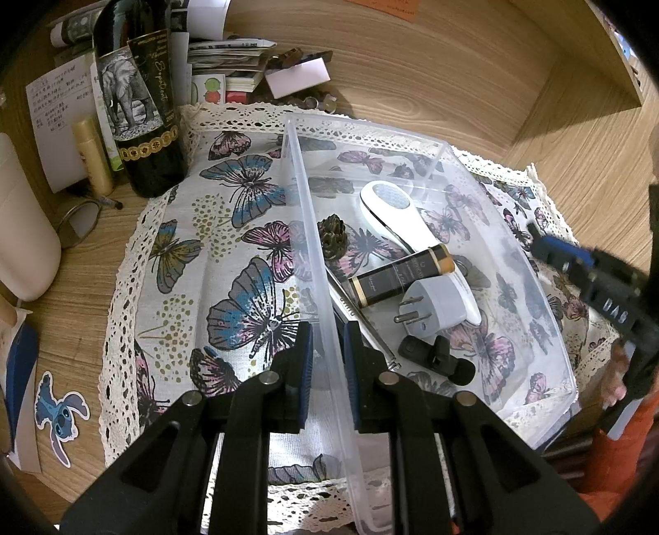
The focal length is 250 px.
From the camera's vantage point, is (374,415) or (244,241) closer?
(374,415)

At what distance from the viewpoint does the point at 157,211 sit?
192 millimetres

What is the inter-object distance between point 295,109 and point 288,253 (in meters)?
0.175

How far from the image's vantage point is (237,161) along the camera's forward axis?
23.5 centimetres

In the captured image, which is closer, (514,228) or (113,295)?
(113,295)

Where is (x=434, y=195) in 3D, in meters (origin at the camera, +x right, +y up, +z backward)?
(0.120, 0.081, -0.265)

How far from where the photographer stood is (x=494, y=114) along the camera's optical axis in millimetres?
349

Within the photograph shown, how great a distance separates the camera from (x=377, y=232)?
0.727 feet

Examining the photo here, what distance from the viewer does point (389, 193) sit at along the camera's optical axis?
0.199m

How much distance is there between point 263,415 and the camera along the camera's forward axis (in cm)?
6.1

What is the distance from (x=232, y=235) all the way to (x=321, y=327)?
0.127m

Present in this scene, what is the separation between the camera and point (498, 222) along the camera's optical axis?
0.557 ft

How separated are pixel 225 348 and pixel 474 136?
1.754 feet

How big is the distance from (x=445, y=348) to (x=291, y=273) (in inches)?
4.67

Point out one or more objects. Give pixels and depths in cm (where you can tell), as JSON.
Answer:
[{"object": "black-and-gold tube", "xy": [402, 276], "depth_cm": 17.0}, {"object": "white container", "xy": [21, 231]}, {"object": "yellowish tube", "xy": [93, 154]}, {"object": "metal rod", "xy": [363, 321]}, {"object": "wine bottle", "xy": [140, 99]}, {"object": "grey plug adapter", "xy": [433, 309], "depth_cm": 14.5}]

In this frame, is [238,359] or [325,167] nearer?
[238,359]

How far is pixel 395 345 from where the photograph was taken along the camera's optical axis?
0.166m

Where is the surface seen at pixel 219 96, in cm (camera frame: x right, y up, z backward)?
(-11.6, 17.8, -20.5)
